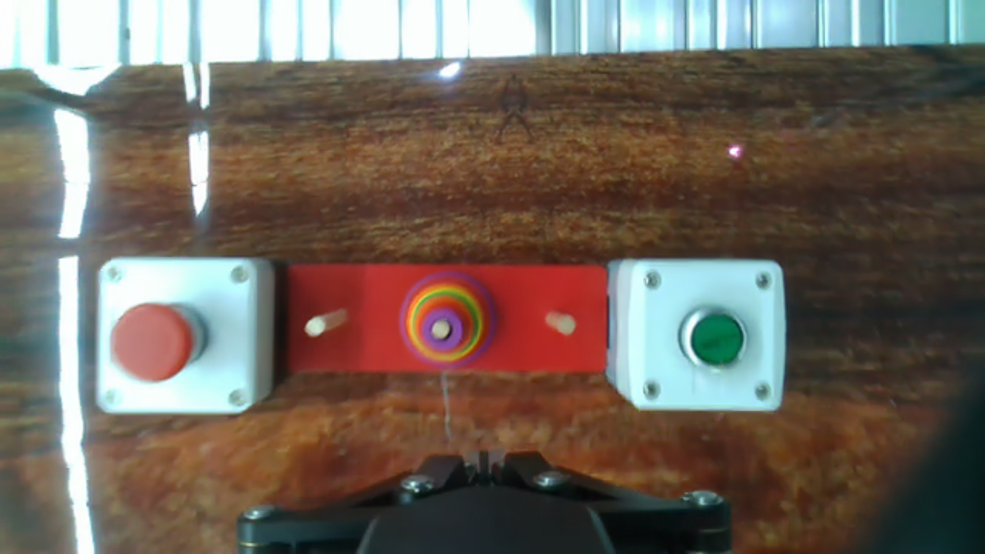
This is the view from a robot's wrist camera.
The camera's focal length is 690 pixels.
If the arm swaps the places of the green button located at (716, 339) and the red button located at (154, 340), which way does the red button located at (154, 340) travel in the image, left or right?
Right.
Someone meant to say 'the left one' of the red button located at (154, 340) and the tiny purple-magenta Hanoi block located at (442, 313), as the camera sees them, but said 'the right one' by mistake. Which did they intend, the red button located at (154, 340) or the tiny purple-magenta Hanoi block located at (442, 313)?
The red button.
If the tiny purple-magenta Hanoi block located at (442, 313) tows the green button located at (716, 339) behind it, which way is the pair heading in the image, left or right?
Left.
